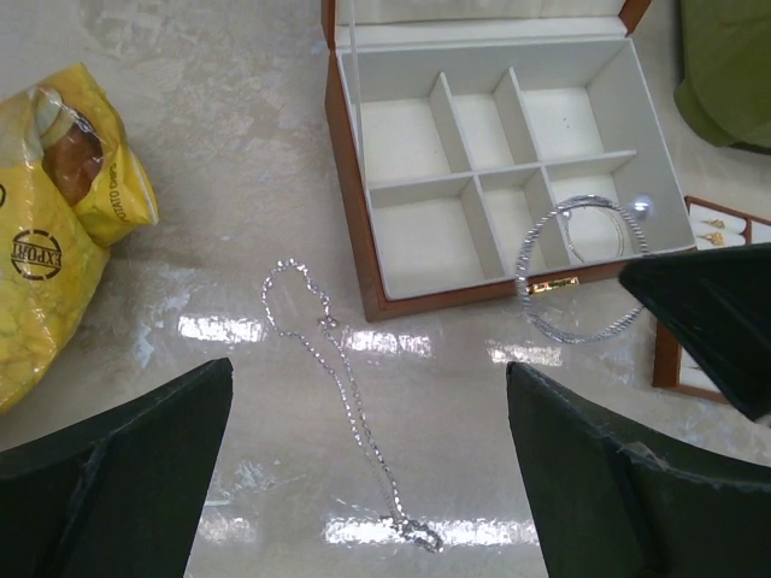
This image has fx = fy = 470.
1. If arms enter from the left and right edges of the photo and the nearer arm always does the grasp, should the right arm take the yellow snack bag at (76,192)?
no
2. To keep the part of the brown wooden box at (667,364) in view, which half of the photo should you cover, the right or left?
left
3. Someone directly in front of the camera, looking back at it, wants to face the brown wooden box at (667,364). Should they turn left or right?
left
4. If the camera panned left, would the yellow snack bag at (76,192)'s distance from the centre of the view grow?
no
